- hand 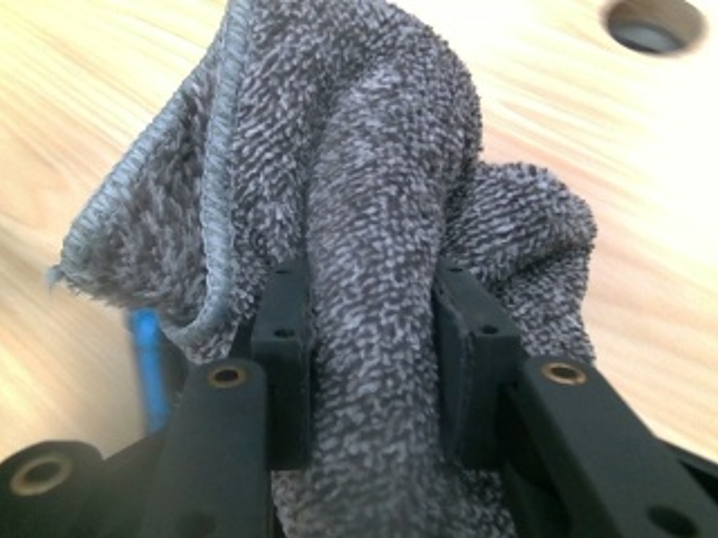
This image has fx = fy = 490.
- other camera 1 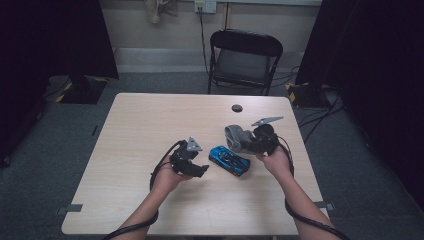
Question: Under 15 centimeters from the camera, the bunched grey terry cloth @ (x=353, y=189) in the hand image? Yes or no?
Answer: Yes

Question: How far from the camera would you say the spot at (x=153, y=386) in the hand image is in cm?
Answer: Close to 16.8 centimeters.

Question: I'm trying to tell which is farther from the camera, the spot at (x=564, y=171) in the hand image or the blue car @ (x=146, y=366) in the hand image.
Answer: The spot at (x=564, y=171) in the hand image lies farther out.

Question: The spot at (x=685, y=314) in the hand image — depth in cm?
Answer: Estimated at 19.9 centimeters.

